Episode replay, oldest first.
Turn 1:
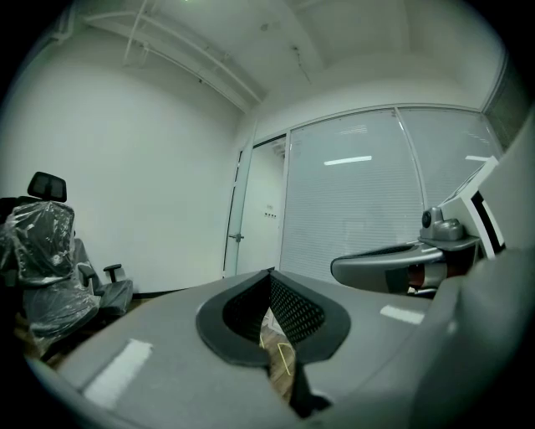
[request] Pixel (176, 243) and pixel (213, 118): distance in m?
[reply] 1.87
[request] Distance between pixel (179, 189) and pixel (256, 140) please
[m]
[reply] 1.20
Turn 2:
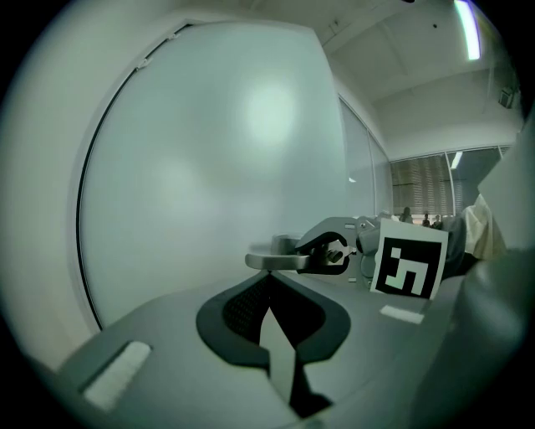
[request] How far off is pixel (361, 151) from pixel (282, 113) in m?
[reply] 0.94
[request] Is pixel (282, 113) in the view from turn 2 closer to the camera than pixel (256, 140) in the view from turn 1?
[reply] Yes.
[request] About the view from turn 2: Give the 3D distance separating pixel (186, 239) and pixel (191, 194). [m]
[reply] 0.16
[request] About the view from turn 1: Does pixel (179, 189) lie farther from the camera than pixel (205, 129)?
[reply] No.
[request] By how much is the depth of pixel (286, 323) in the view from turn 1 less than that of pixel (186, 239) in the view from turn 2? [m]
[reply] 0.31
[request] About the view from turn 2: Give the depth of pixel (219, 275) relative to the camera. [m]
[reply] 0.44
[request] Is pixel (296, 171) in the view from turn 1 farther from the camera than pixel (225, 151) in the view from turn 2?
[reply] Yes.
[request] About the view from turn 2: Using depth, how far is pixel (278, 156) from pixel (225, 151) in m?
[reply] 0.24
